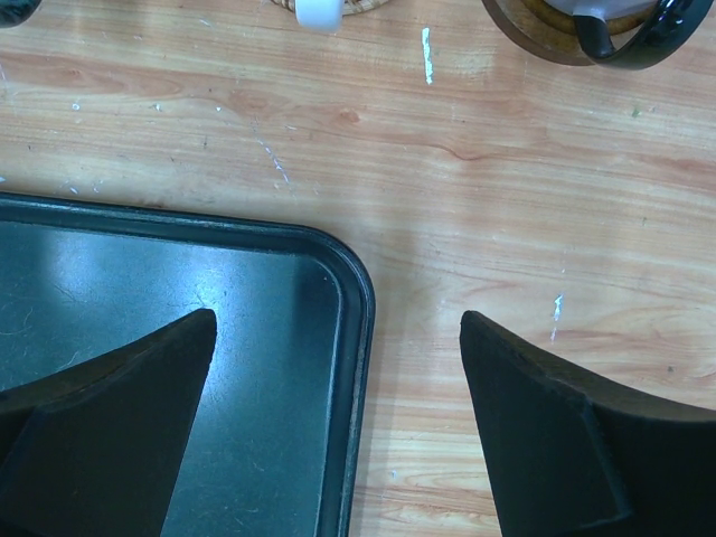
Query: what depth is pixel [100, 363] at
(1) 24.5 centimeters
(2) 9.6 centimeters
(3) 39.2 centimeters
(4) 15.3 centimeters
Result: (2)
Query: How far off is pixel [63, 285] from whoever took this picture?
(1) 44.2 centimeters
(2) 21.8 centimeters
(3) 31.0 centimeters
Result: (2)
Query: What distance separates pixel [153, 194] from the camera?
(1) 21.5 centimeters
(2) 14.1 centimeters
Result: (1)
